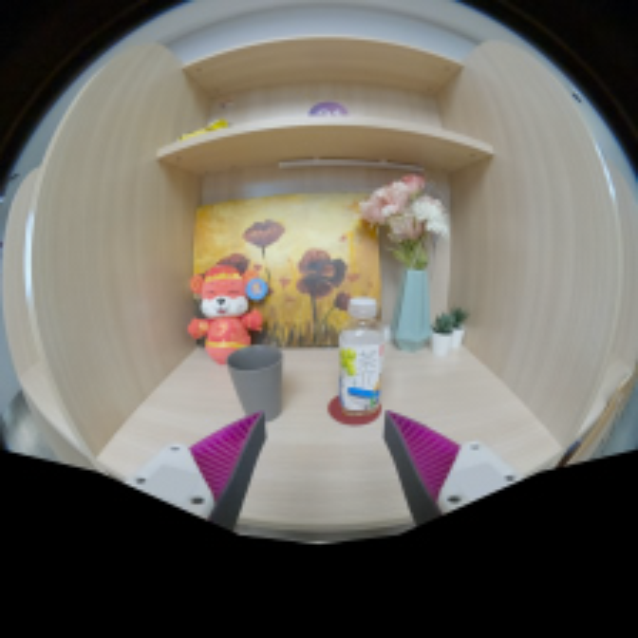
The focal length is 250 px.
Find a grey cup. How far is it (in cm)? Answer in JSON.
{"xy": [254, 371], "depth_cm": 32.0}
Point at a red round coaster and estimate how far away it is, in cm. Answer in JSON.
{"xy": [334, 411], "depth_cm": 38.6}
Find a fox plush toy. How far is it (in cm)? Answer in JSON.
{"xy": [223, 294], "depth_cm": 52.4}
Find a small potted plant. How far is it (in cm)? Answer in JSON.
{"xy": [442, 323], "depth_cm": 55.5}
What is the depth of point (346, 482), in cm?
25.1
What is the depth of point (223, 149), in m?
0.43
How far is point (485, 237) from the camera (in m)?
0.47
